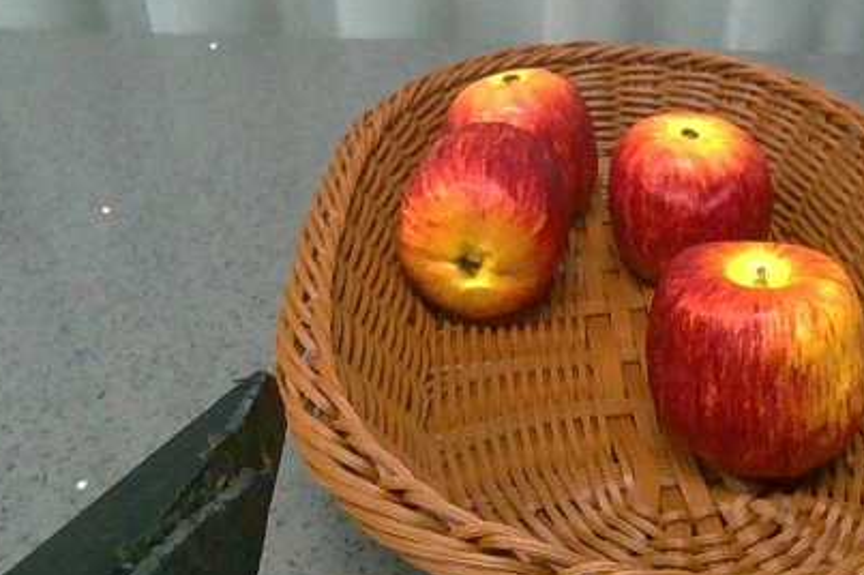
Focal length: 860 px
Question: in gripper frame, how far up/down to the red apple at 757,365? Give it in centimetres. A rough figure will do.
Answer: 9 cm down

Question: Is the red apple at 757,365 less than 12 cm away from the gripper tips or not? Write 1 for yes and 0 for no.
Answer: 0

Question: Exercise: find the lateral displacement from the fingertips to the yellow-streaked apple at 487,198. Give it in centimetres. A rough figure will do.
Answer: 3 cm to the left

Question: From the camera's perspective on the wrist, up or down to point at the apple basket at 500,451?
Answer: down

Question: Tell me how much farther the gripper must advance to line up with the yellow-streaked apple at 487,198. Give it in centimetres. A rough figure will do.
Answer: about 19 cm

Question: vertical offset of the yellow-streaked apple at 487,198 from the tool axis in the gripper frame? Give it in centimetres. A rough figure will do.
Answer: 8 cm down

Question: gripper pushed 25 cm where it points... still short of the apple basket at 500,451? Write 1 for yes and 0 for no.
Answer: 0

